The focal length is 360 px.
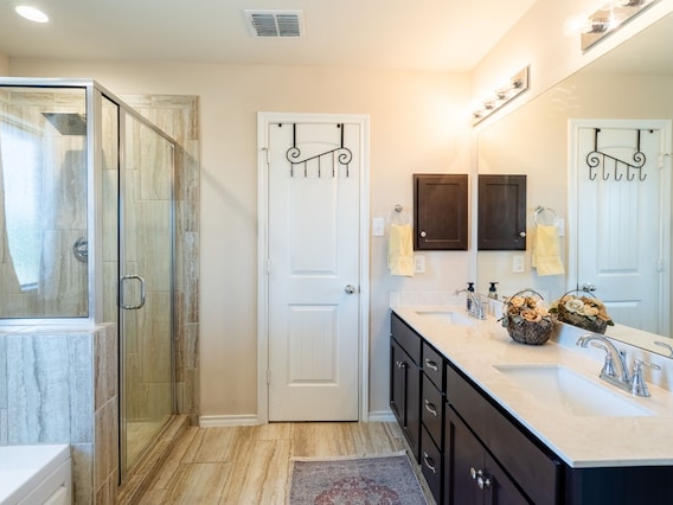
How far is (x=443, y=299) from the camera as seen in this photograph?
8.75 feet

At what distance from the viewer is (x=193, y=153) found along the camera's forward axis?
2.51m

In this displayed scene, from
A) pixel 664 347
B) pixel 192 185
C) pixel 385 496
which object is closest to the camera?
pixel 664 347

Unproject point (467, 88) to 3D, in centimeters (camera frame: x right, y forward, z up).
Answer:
(96, 266, 121)

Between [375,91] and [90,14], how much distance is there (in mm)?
1772

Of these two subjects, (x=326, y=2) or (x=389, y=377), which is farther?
(x=389, y=377)

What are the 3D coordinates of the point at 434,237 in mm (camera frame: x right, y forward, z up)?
(709, 2629, 108)

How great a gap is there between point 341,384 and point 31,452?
1752 mm

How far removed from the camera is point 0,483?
4.15ft

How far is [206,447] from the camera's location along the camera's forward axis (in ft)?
7.58

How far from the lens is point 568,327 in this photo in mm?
1664

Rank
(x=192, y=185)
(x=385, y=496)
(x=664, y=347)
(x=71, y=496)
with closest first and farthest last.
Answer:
(x=664, y=347)
(x=71, y=496)
(x=385, y=496)
(x=192, y=185)

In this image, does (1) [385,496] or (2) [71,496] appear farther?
(1) [385,496]

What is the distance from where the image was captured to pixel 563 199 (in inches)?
67.4

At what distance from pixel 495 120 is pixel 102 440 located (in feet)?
9.12

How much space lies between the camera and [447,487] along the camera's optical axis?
1.55 meters

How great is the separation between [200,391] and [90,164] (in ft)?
5.57

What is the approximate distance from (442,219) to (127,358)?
2.22m

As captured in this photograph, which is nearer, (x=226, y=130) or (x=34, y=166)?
(x=34, y=166)

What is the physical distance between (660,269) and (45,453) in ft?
8.08

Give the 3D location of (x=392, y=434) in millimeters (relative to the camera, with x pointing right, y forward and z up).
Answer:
(383, 2470, -1248)

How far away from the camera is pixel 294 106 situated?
256 centimetres

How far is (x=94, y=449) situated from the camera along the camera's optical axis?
1.53m
